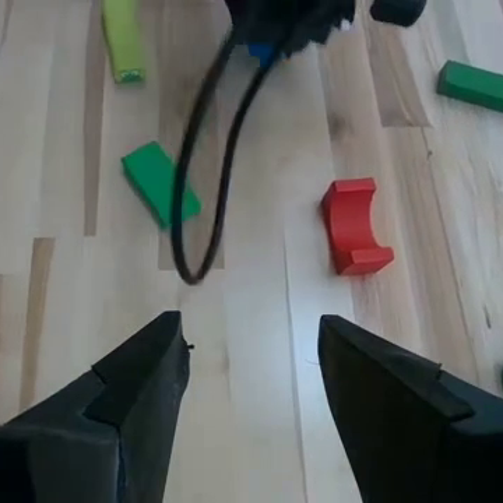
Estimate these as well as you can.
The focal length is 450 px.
Prompt: Dragging the green bar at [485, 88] to the left in the image: toward the centre or away from the centre?
Response: Toward the centre.

Prompt: A point further along the ray from the red arch block at [361, 257] past the green bar lies on which side of the green bar, right or left?
Response: Right.

Prompt: Would the red arch block at [361, 257] have to move rightward in the picture to reach its centre?
Response: No.

Prompt: Which of the green bar or the red arch block at [361, 257] has the larger y coordinate if y increases downward in the image?
Response: The red arch block.

Prompt: Ranking the objects by how close they appear to the image's bottom edge, closest first, does the red arch block at [361, 257] rank above the green bar?
Response: Yes.

